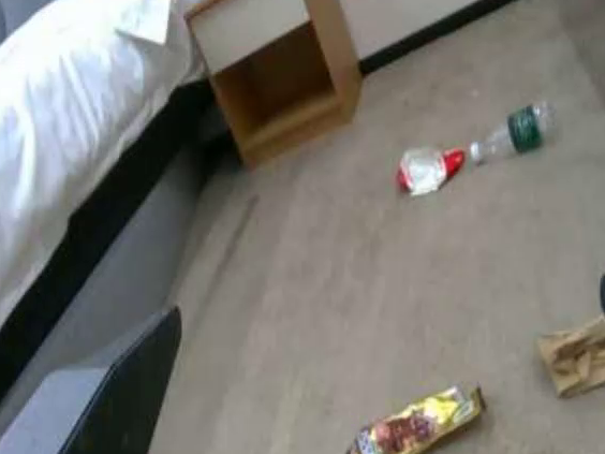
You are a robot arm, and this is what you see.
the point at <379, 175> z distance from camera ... 136.0 cm
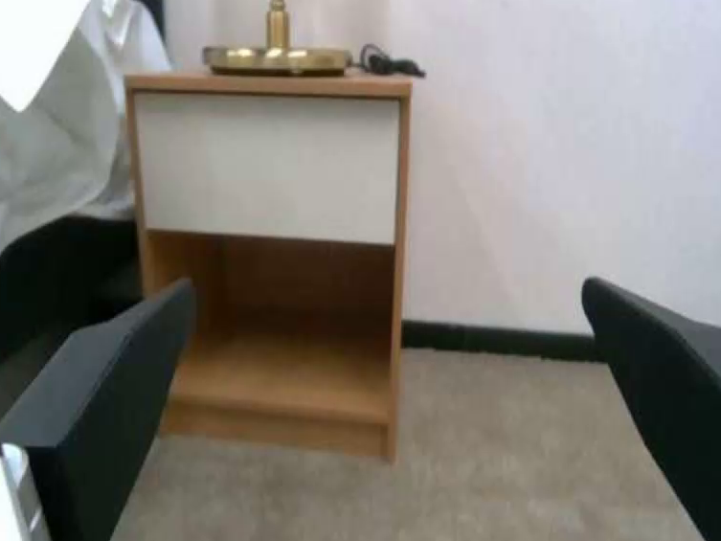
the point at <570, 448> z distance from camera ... 80.2 cm
